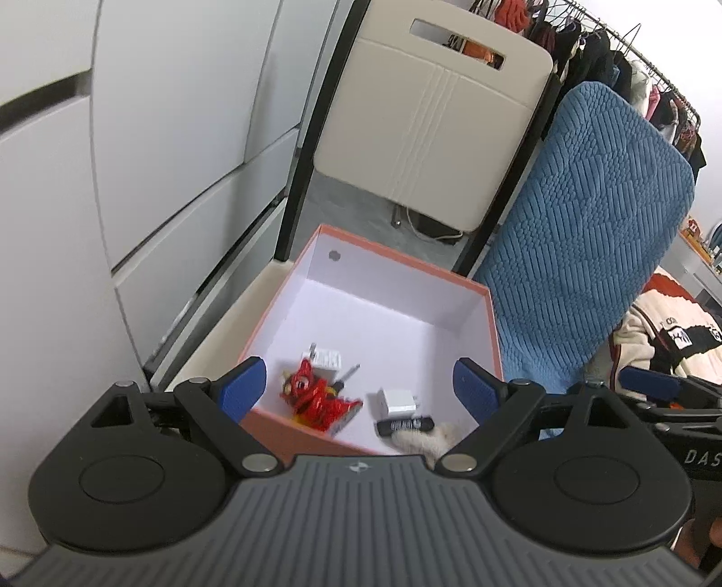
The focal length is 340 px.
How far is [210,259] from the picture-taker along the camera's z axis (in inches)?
24.81

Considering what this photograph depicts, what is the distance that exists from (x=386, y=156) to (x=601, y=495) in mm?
531

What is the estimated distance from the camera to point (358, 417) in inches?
16.91

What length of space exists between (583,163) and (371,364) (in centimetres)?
47.0

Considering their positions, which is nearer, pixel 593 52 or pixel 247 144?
pixel 247 144

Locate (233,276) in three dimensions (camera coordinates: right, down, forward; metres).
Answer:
(-0.292, -0.016, 0.748)

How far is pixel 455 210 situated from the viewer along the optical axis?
1.757 feet

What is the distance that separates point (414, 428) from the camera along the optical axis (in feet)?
1.389

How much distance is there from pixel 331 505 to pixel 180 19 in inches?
16.27

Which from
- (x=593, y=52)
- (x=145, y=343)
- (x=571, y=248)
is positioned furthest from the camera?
(x=593, y=52)

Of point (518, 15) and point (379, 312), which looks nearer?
point (379, 312)

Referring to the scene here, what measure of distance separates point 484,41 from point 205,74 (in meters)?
0.403

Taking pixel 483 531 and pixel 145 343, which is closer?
pixel 483 531

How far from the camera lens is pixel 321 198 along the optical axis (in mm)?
1719

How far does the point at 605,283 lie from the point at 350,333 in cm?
49.5

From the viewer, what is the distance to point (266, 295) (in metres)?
0.547

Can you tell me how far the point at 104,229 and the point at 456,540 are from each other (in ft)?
1.291

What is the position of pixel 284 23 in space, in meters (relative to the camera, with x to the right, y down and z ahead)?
(-0.132, -0.454, 0.455)

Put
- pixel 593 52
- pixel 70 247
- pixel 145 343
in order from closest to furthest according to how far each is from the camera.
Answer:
pixel 70 247, pixel 145 343, pixel 593 52

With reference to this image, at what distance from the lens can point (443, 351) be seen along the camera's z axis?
1.888ft

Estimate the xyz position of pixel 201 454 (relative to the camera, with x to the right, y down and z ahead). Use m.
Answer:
(-0.033, 0.036, 0.059)

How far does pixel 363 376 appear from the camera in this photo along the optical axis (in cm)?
48.6

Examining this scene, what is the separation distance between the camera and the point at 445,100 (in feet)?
1.478
